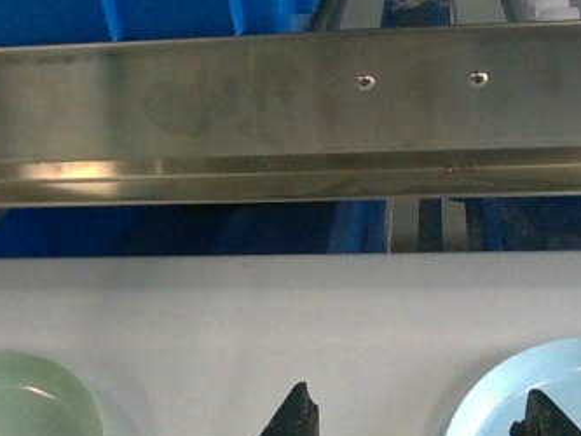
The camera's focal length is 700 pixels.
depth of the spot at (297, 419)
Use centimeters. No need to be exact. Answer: It's 9 centimeters away.
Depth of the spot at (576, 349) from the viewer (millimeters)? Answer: 385 millimeters or so.
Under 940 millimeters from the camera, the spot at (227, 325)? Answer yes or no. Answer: yes
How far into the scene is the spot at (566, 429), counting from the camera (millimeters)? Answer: Its depth is about 84 millimeters.
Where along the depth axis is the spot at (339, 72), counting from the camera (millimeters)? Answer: 358 millimeters.
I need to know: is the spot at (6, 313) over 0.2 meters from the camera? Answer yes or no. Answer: yes
